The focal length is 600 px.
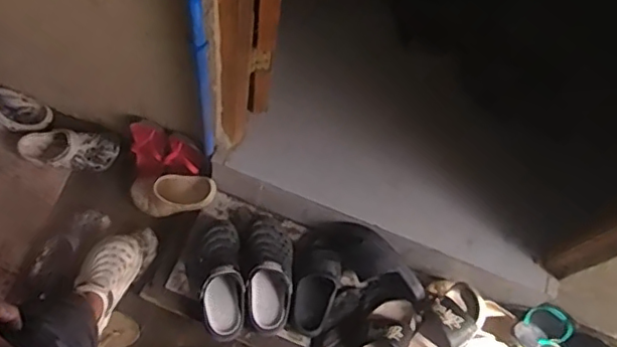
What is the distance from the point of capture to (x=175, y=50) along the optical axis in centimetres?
114.9

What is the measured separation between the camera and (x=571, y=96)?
5.111ft

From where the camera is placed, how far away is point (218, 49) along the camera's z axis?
1116 mm

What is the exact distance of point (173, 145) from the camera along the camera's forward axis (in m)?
1.489

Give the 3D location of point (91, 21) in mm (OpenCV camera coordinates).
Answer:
(-446, -313, 1214)

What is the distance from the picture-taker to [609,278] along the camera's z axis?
1.348 meters

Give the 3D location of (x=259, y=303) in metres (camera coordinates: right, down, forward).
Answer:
(-0.120, 0.316, 1.444)

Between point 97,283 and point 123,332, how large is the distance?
0.173 m

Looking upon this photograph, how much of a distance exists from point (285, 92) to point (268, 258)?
54.5 cm

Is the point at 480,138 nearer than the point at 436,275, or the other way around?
the point at 436,275

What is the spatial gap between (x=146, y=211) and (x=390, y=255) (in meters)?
0.635

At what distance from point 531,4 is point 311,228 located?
773 millimetres

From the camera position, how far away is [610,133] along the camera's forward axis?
1488mm

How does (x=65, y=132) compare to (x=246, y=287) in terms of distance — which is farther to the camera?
(x=65, y=132)

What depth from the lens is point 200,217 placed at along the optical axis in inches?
60.46

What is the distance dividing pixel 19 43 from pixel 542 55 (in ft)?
4.205

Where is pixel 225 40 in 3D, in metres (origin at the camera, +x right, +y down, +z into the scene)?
(-0.152, -0.241, 1.103)

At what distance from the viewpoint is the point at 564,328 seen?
58.78 inches

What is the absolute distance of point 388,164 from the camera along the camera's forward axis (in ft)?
5.690

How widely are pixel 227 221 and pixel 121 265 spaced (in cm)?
28.4

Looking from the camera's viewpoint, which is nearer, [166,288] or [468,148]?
[166,288]
